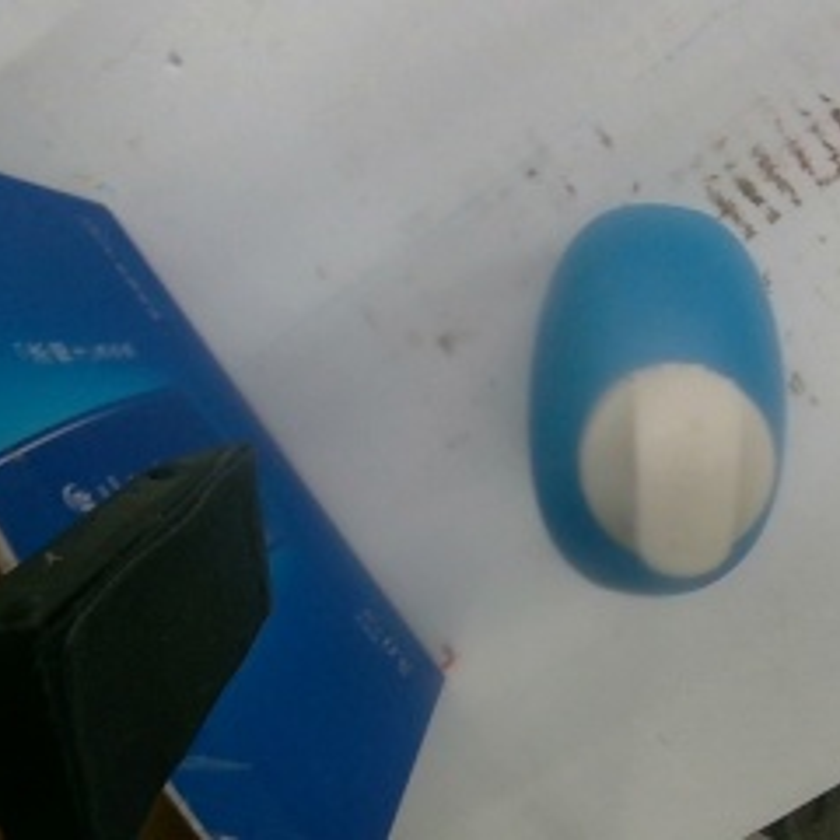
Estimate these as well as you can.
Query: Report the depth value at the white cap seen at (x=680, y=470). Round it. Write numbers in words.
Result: twelve centimetres
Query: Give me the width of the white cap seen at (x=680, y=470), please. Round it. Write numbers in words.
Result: three centimetres
